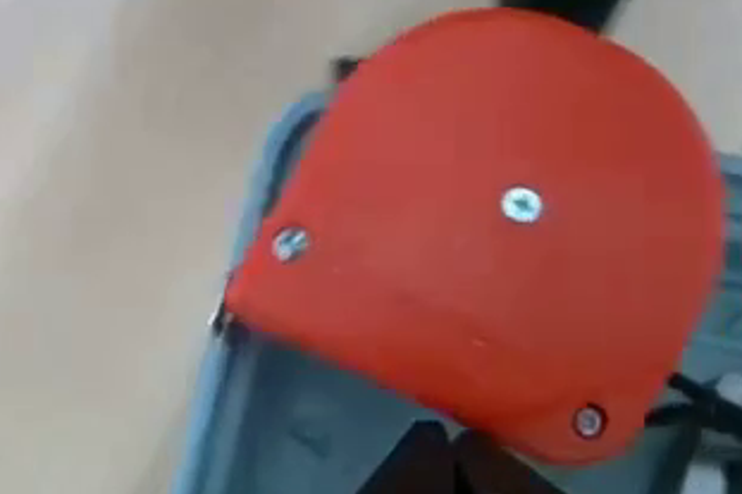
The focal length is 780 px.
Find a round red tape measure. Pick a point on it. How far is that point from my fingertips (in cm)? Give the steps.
Where the fingertips would meet: pixel (454, 464), depth ≈ 11.0 cm
Round red tape measure: pixel (483, 227), depth ≈ 10.5 cm
Ahead = object depth - fingertip depth = 10.5 - 11.0 = -0.5 cm
Right of the fingertips ≈ 0.3 cm
Down from the fingertips ≈ -3.3 cm
Distance = √(ahead² + right² + down²) = √((-0.5)² + 0.3² + (-3.3)²) = 3.4 cm
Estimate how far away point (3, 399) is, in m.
0.14
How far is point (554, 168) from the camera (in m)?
0.11
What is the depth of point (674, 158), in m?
0.11
